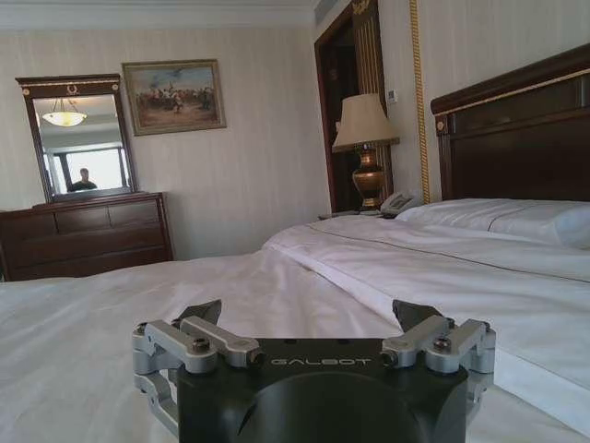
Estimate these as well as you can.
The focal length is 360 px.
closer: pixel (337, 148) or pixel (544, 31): pixel (544, 31)
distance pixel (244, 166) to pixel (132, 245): 1.23 meters
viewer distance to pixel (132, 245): 2.75 meters
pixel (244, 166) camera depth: 3.40 meters
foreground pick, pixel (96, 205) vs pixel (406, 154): pixel (406, 154)
